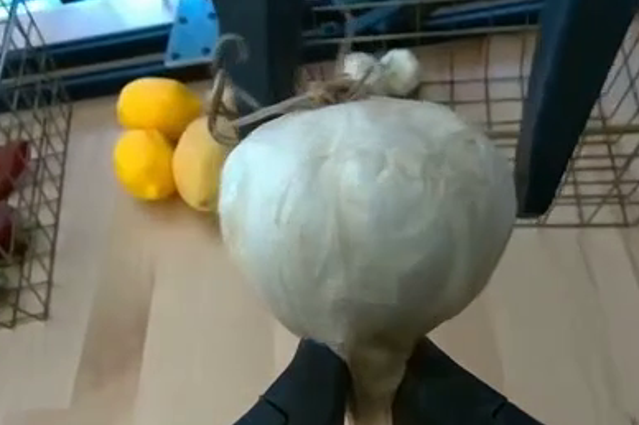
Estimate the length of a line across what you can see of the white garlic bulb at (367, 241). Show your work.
Physical size ≈ 4.5 cm
Opposite edges: (273, 315), (495, 144)
Apparent size = sqrt((495 - 273)^2 + (315 - 144)^2) = 280 px
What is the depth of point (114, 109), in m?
0.504
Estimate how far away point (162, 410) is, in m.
0.340
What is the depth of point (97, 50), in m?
0.528
